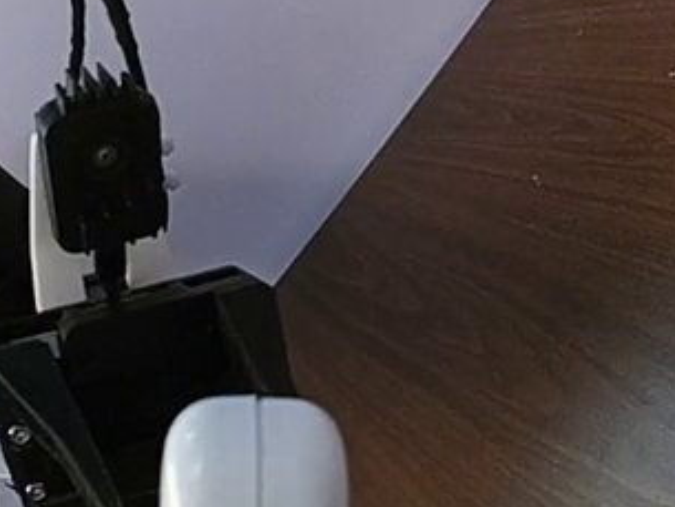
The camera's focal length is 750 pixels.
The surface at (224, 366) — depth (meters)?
0.243
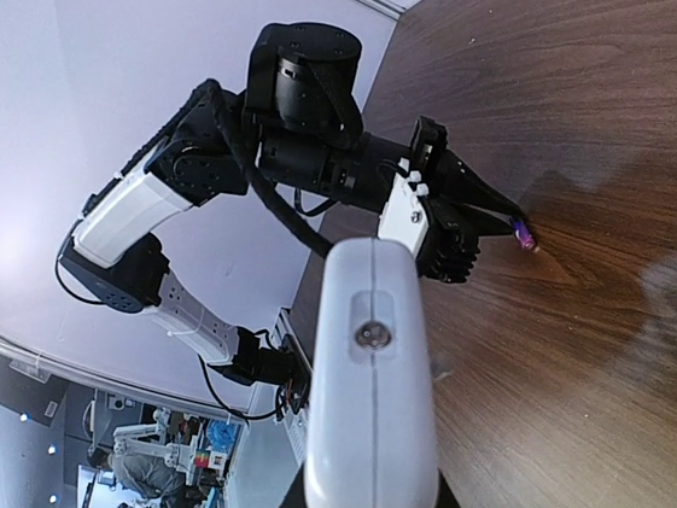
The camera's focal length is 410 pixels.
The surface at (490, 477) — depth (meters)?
0.258
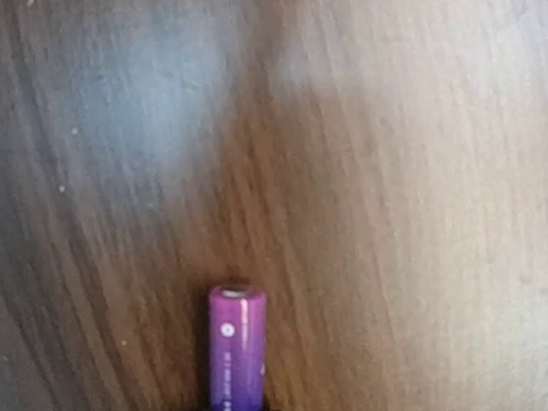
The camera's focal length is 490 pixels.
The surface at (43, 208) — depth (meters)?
0.090
